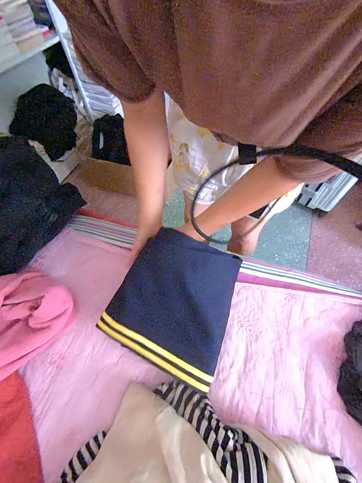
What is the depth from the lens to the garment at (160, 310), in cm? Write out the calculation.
Edge pixels: (210, 246), (149, 362)
True size parallel to the image plane ≈ 28.5 cm
Size in the image = √((210 − 149)² + (362 − 246)²) = 131 px
Focal length ≈ 210 px
Distance = focal length × true size ÷ size in the image = 210 × 28.5 ÷ 131 = 45.7 cm
